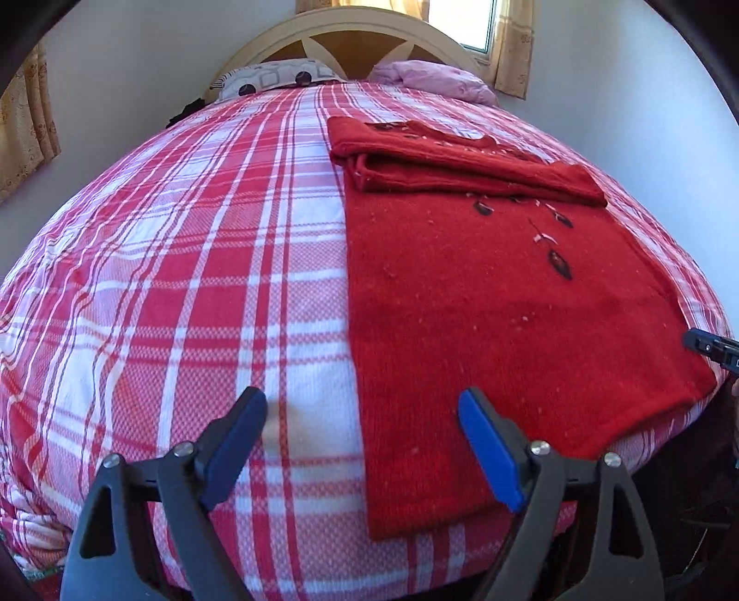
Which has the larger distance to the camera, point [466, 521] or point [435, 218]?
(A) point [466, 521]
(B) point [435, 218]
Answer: (B) point [435, 218]
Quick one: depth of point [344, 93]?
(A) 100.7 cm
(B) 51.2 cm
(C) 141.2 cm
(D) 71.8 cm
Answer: (D) 71.8 cm
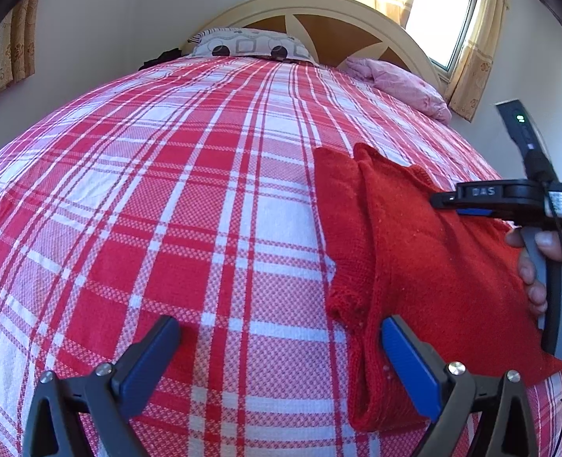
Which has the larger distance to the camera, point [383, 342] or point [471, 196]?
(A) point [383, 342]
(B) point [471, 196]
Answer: (B) point [471, 196]
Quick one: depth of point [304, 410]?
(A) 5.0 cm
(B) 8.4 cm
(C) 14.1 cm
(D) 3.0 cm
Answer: (B) 8.4 cm
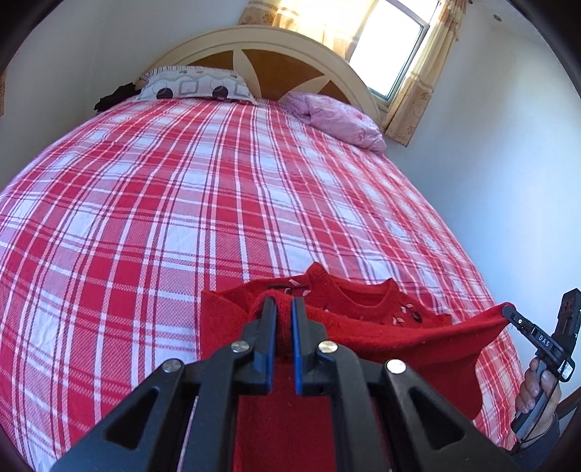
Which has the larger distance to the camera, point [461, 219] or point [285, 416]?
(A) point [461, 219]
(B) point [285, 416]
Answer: (A) point [461, 219]
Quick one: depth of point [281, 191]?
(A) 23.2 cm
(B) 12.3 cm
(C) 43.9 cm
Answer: (C) 43.9 cm
